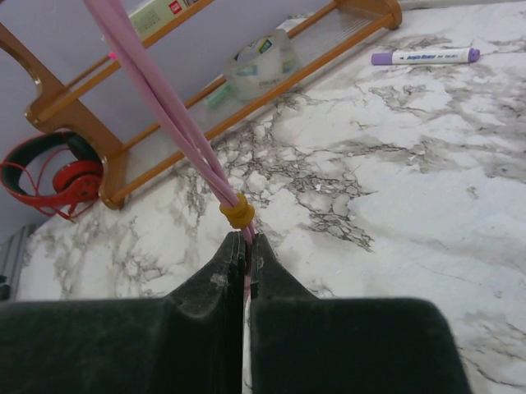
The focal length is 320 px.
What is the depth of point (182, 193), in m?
0.435
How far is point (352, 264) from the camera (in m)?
0.240
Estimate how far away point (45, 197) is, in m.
0.528
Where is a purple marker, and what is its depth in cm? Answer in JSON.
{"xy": [423, 57], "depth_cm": 35.1}
